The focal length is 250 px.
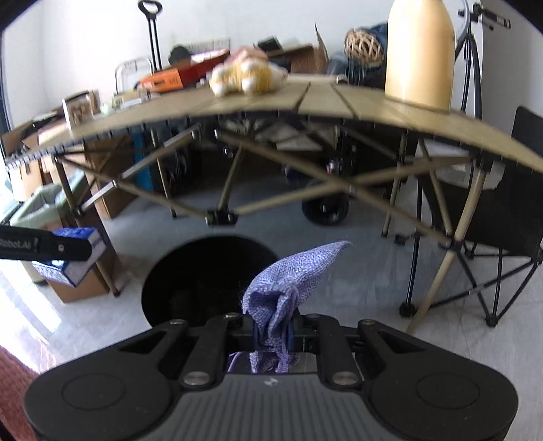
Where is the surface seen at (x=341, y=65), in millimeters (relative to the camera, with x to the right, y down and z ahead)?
(235, -610, 677)

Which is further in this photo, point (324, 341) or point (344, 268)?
point (344, 268)

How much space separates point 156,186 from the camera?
3.458 ft

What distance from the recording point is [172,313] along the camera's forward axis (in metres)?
0.41

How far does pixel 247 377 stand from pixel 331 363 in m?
0.02

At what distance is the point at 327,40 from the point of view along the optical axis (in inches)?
35.10

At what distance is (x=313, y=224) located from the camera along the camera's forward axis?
0.90m

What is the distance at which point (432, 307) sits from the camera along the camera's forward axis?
532 millimetres

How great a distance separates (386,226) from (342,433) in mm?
855

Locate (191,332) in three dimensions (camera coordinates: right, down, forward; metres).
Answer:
(-0.030, 0.032, 0.085)

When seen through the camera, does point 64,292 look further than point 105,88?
No

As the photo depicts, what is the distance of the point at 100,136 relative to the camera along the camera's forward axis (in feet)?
0.82

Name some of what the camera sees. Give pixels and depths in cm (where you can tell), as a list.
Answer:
- round black bin (204,282): 46.6 cm
- bunched purple cloth (288,278): 11.7 cm
- black folding chair (502,217)

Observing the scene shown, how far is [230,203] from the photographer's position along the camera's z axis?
1040 millimetres

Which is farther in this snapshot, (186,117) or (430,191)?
(430,191)

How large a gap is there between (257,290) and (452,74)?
516mm

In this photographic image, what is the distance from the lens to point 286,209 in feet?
3.22

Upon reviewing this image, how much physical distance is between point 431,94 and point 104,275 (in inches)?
34.65
